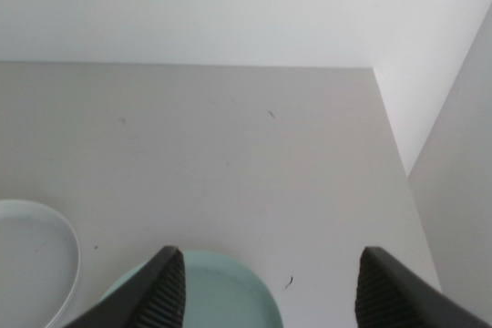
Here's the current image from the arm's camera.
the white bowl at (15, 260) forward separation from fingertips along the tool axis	28.1 cm
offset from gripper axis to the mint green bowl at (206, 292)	5.5 cm to the left / 20.4 cm down
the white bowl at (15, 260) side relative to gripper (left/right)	left
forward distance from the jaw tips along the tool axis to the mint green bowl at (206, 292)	25.7 cm
